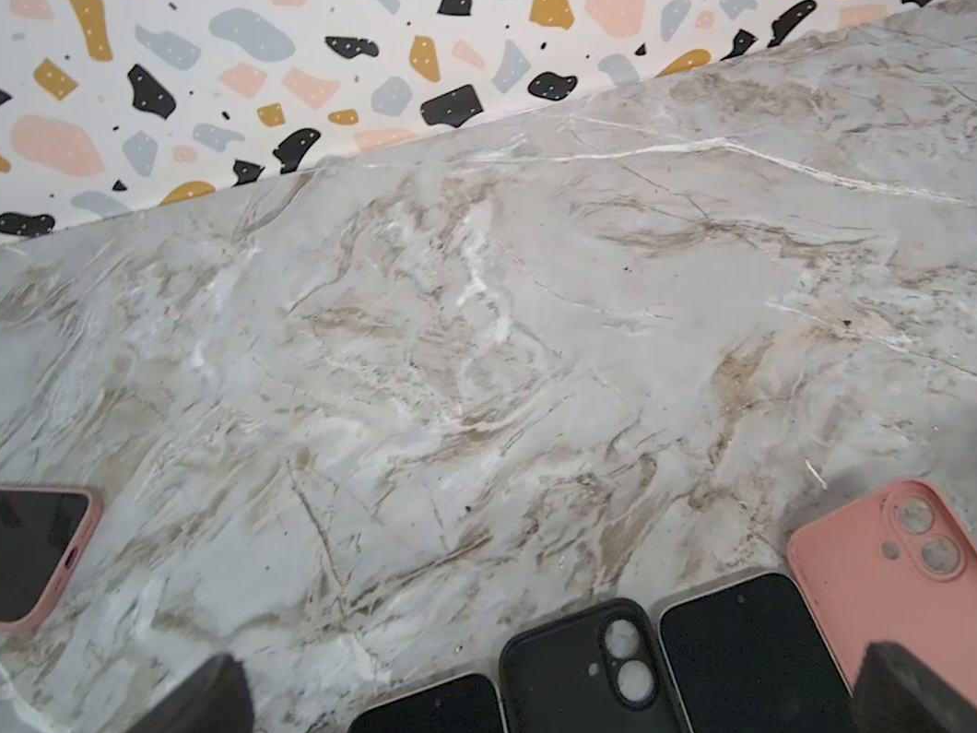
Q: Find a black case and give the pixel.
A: [588, 711]
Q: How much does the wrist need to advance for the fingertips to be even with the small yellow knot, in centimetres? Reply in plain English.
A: There isn't a small yellow knot in this view.
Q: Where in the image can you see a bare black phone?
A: [740, 692]
